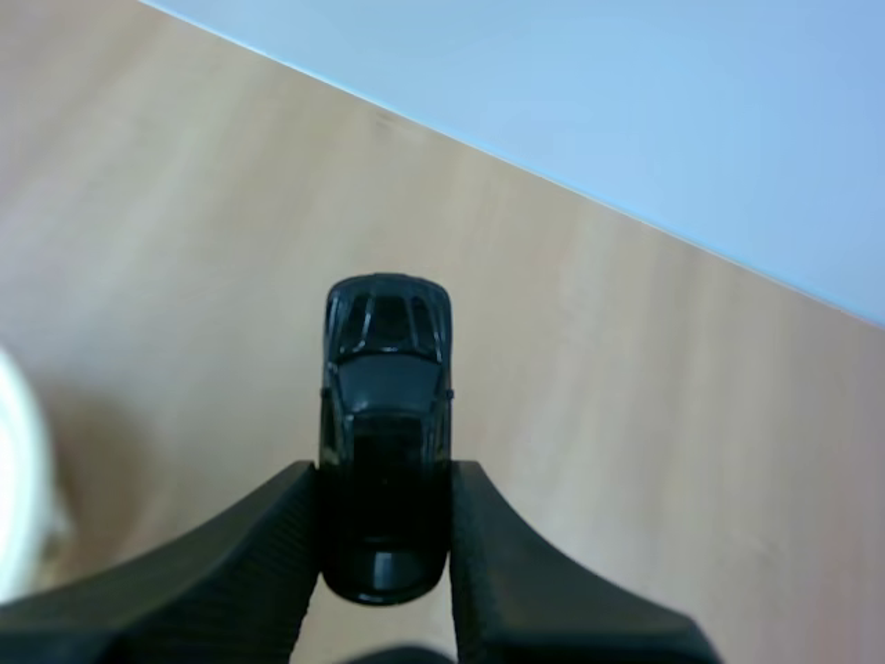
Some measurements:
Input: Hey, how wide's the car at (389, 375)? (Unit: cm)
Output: ~2.6 centimeters
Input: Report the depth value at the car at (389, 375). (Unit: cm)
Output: ~10.5 centimeters
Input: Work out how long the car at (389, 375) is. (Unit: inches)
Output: ~2.6 inches
